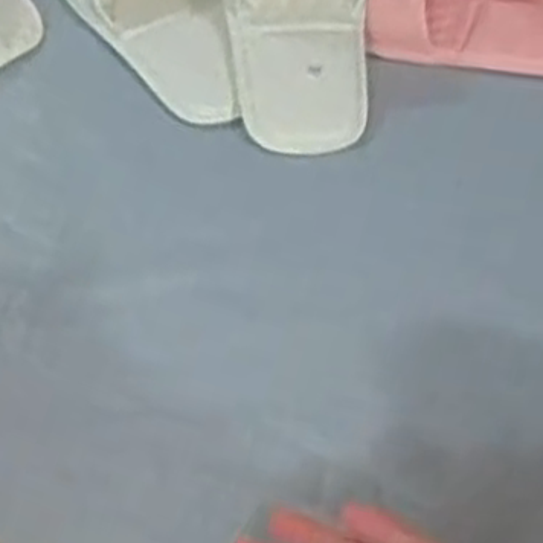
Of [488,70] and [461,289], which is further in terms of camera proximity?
[488,70]

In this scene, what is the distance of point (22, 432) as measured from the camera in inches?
21.24

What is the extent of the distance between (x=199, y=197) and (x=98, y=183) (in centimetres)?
6.9

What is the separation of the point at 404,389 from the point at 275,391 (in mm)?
68

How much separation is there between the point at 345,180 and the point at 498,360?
0.161 meters

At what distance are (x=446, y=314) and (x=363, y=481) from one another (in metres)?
0.123

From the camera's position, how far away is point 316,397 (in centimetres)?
54.1

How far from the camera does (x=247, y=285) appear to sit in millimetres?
605

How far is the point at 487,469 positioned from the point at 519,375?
6.6 centimetres

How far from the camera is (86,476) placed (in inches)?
20.54

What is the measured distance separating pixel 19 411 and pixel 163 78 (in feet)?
0.962

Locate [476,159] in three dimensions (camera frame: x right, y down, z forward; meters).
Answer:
(0.129, -0.070, 0.677)

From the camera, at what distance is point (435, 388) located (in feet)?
1.819

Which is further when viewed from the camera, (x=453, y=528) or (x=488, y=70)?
(x=488, y=70)

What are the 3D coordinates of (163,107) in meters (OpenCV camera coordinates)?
(-0.075, -0.113, 0.730)

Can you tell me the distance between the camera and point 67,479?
0.521 meters

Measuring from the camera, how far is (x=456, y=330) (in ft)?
1.912

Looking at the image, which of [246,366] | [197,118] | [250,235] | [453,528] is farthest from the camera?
[197,118]

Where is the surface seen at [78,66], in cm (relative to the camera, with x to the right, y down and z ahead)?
(-14.3, -15.1, 77.9)

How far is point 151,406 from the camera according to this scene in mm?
544

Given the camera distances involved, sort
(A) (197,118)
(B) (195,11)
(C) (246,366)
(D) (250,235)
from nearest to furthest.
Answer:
1. (C) (246,366)
2. (D) (250,235)
3. (A) (197,118)
4. (B) (195,11)

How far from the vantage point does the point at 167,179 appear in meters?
0.676
